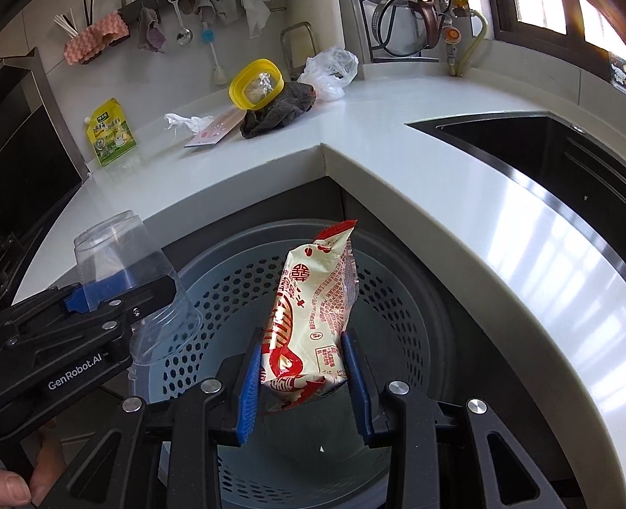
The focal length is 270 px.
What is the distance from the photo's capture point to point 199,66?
0.55 metres

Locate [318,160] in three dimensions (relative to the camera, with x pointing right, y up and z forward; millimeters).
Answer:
(6, 91, 245)

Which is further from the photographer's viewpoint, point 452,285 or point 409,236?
point 409,236

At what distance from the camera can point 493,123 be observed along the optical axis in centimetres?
26.0

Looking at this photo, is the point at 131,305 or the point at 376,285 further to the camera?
the point at 376,285

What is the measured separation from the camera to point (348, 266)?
14.5 cm

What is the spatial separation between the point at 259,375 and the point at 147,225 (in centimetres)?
19.5

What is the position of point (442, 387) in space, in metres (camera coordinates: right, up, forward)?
(0.079, -0.078, 0.130)

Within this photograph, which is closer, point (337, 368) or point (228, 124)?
point (337, 368)

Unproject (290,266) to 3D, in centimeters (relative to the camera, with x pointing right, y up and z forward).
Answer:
(-1.1, -0.6, 13.4)

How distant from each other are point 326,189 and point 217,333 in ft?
0.69

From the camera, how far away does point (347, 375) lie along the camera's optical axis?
95 mm

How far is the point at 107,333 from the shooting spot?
73 millimetres

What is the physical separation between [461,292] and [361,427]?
101mm

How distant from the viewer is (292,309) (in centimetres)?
11.8

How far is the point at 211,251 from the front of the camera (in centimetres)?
25.6

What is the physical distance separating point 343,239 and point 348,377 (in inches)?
2.97

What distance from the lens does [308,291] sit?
129mm

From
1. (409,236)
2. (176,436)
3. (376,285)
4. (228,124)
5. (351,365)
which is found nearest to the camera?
(176,436)

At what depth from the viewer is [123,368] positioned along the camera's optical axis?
0.08 meters

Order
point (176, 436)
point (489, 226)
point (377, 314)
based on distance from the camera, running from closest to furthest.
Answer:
point (176, 436), point (489, 226), point (377, 314)

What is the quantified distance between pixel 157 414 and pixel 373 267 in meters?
0.21

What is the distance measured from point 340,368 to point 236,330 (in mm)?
247
